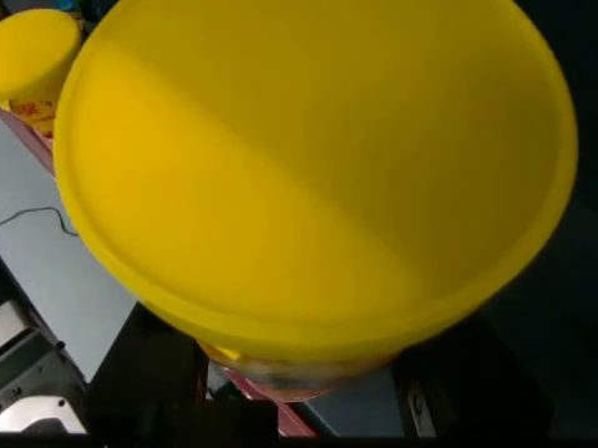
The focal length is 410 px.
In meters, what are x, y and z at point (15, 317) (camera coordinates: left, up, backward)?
(0.339, -0.113, -0.461)

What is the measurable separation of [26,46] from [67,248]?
1380 mm

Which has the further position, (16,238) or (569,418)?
(16,238)

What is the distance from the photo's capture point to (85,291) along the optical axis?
1.327 metres

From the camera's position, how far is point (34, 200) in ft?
4.819

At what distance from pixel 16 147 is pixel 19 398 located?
1506 millimetres

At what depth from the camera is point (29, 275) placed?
1.362m

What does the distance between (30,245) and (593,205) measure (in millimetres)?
1609

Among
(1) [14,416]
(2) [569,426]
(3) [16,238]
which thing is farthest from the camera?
(3) [16,238]

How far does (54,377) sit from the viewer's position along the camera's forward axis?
452 millimetres

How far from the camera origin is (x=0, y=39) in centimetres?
21.9

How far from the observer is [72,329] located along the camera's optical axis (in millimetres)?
1276

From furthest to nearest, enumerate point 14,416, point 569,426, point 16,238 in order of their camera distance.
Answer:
point 16,238 > point 14,416 > point 569,426

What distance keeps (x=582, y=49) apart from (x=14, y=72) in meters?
0.359

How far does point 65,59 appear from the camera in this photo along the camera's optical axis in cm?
20.7

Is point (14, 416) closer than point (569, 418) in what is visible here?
No

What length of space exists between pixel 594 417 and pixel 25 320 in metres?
0.554

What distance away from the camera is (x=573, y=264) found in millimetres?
349

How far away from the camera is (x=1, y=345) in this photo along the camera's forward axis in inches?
17.50

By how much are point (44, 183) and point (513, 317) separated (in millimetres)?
1662

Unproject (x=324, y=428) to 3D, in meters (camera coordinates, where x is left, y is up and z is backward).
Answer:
(-0.018, -0.152, -0.307)

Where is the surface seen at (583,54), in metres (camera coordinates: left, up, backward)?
(-0.195, 0.118, -0.304)

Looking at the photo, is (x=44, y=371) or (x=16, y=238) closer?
(x=44, y=371)
